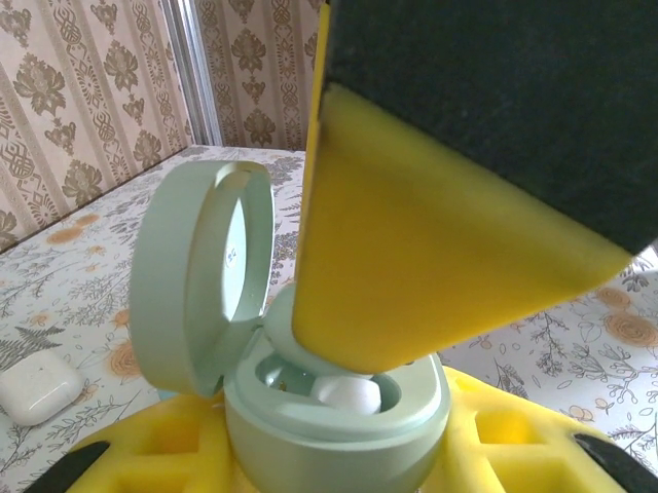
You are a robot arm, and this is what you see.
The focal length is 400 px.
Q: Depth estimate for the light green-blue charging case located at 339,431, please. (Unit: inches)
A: 2 in.
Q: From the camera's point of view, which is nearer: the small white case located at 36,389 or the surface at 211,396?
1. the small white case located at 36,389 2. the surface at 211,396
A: 2. the surface at 211,396
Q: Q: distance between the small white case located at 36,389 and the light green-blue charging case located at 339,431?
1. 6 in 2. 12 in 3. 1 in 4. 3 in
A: 2. 12 in
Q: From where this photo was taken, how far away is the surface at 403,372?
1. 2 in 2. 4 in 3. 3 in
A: 3. 3 in
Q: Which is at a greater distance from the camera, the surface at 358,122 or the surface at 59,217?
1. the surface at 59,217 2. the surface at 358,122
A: 1. the surface at 59,217
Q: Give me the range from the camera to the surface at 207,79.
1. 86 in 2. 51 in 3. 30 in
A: 3. 30 in
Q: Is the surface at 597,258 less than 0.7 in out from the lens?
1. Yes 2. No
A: 2. No
